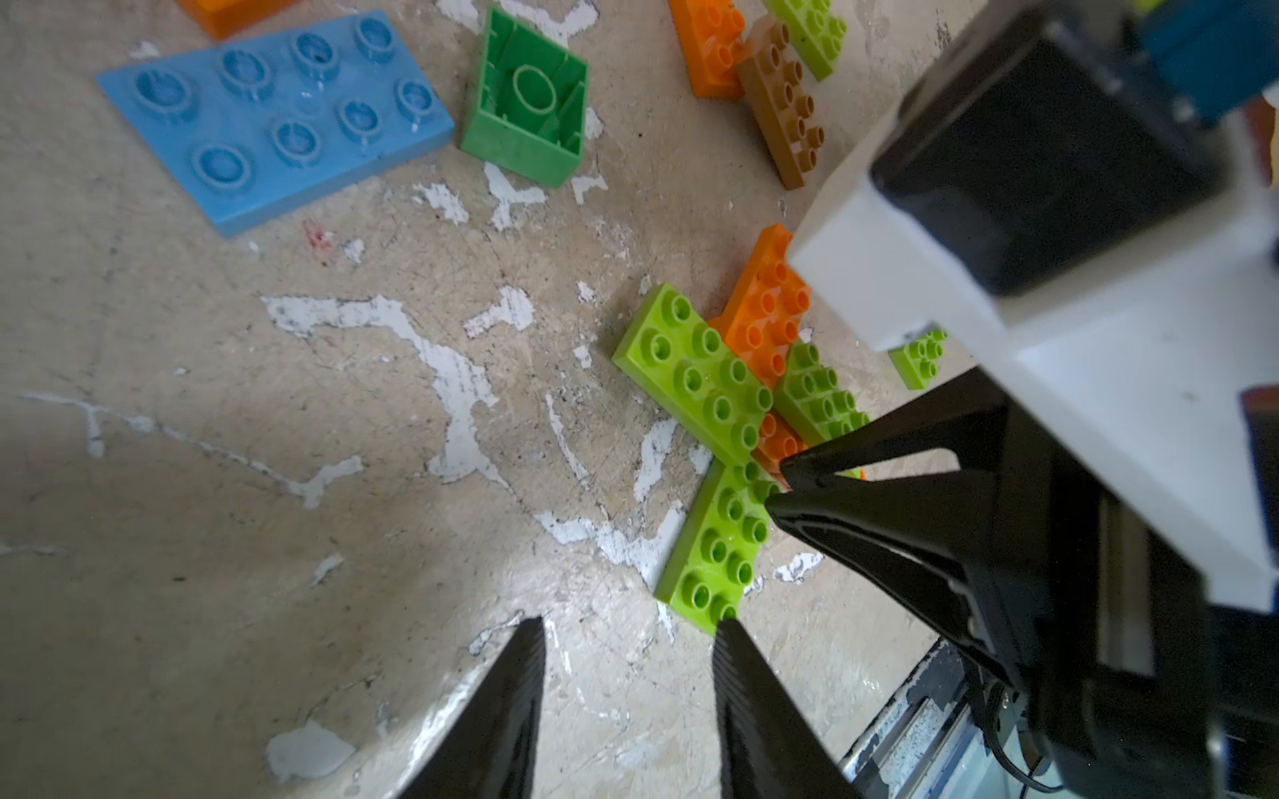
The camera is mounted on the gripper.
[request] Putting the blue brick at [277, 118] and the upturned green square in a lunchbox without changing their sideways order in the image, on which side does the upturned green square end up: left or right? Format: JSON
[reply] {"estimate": "right"}
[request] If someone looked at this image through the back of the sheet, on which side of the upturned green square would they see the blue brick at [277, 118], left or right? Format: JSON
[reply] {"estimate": "right"}
